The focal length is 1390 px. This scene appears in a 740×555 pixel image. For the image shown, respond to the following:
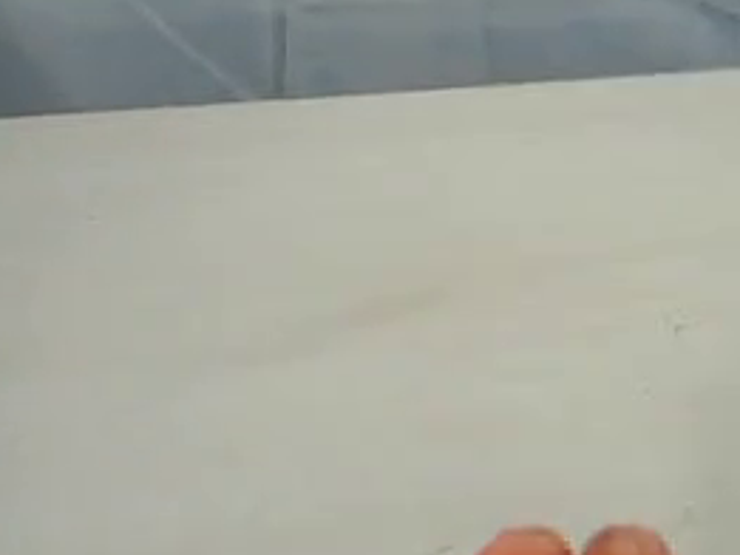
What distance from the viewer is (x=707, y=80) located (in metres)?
0.664

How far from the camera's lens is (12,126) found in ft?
2.294

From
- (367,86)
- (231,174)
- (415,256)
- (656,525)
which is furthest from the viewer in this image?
(367,86)

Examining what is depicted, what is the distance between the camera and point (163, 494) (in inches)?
17.21

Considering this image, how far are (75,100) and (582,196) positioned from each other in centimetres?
34.3

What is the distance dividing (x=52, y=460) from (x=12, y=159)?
241 mm

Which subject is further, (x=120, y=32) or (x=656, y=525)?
(x=120, y=32)

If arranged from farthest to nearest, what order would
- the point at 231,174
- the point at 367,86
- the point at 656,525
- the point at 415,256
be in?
the point at 367,86, the point at 231,174, the point at 415,256, the point at 656,525

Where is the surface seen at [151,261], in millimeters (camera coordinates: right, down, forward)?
(-84, -6, 566)

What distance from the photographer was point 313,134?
0.656 metres

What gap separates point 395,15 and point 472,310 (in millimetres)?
287

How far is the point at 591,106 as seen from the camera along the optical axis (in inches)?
25.68

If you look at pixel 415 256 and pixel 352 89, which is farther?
pixel 352 89

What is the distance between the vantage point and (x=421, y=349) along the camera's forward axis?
0.487m

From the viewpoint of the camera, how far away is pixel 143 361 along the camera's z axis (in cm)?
50.3

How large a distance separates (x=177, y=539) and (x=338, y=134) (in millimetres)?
278

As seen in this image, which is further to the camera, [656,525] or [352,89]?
[352,89]

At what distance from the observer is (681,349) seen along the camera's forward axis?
46.8cm

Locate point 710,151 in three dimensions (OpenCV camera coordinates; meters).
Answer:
(0.148, -0.055, 0.597)

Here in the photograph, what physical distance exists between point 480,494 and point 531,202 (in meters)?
0.188

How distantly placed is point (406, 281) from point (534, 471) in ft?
0.415

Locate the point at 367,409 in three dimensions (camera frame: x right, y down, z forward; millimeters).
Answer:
(-1, 43, 461)

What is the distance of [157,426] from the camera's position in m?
0.468
